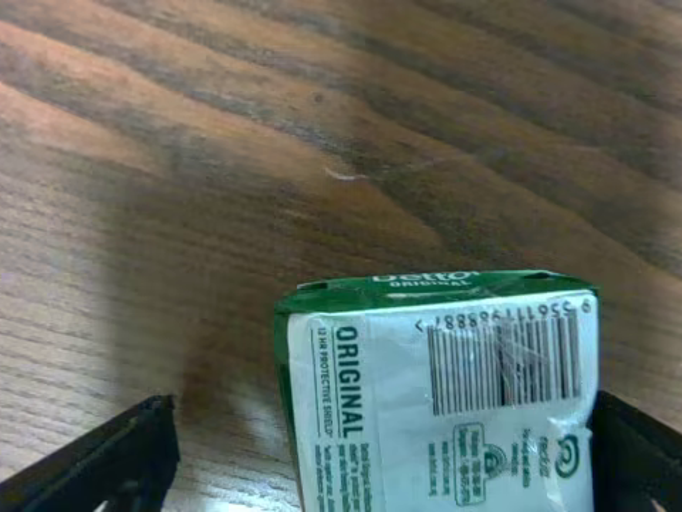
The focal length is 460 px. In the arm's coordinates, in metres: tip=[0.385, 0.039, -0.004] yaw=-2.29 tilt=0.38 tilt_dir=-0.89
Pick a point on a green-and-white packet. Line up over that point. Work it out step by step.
Green-and-white packet: pixel (444, 386)
Where the gripper would land: (364, 420)
Offset right in the picture: about 0.011 m
Offset up in the picture: about 0.015 m
Picture right, in the arm's axes = (cos(yaw), sin(yaw)) = (cos(-2.29), sin(-2.29)) = (-0.659, -0.752)
Picture up, in the arm's axes = (-sin(yaw), cos(yaw)) = (0.752, -0.659)
Move = offset right * picture right + offset up * picture up = 0.011 * (-0.659, -0.752) + 0.015 * (0.752, -0.659) = (0.004, -0.018) m
Target = tip + move = (0.385, 0.039) + (0.004, -0.018) = (0.389, 0.021) m
Length of the move = sqrt(0.004^2 + (-0.018)^2) = 0.018 m
Lined up before the move (within 0.02 m)? 0.018 < 0.02, so yes
